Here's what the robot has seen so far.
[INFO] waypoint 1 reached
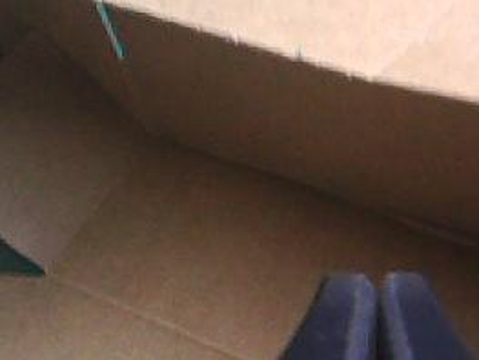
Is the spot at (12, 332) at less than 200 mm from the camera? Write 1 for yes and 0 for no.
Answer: 0
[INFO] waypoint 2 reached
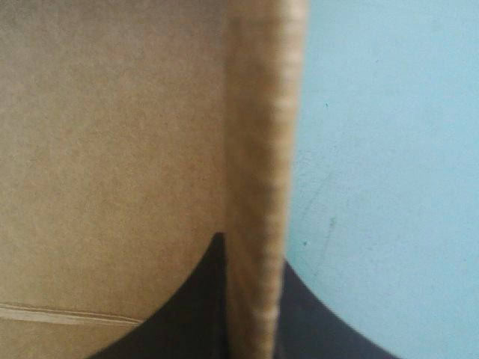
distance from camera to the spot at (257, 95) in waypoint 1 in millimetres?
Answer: Approximately 420 mm.
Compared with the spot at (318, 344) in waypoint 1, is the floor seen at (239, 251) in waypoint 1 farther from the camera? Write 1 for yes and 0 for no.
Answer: 1
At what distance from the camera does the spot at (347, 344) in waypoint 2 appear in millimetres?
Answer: Looks like 64 mm.
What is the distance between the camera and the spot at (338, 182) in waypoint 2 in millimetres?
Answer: Somewhere near 424 mm.
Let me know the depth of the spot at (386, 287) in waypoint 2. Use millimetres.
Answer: Roughly 380 mm.
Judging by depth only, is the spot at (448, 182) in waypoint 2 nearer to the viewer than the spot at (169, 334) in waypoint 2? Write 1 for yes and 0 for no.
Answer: 0
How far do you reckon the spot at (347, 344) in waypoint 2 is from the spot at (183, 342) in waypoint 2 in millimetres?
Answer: Estimated: 28 mm.
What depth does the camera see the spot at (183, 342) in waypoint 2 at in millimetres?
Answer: Maybe 63 mm.
